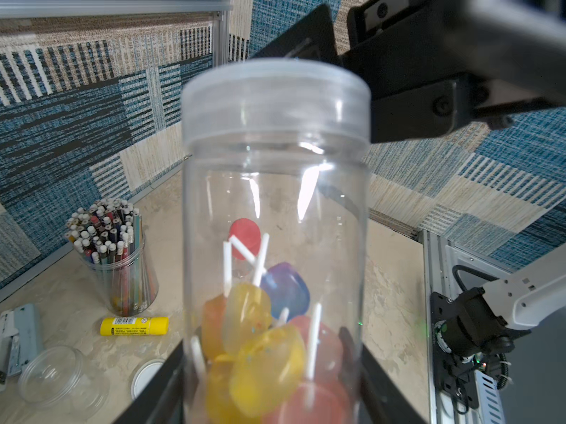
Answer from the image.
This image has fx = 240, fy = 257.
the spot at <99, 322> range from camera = 38.4 centimeters
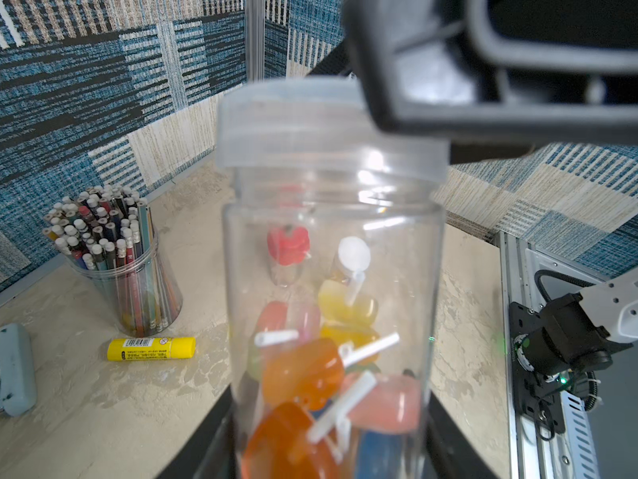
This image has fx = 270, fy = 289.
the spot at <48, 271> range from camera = 42.2 centimeters
